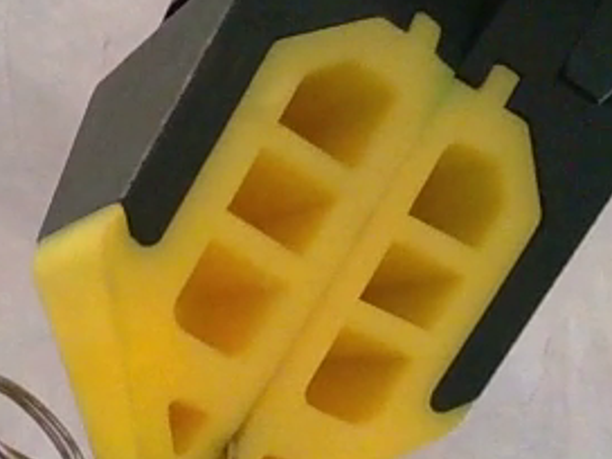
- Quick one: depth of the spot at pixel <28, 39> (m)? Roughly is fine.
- Maybe 0.42 m.
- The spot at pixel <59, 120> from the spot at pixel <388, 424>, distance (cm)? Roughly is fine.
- I'd say 33 cm.
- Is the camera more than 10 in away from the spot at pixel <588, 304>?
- yes
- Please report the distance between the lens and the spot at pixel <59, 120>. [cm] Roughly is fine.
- It's about 40 cm away.
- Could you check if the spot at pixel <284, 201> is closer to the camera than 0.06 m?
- no
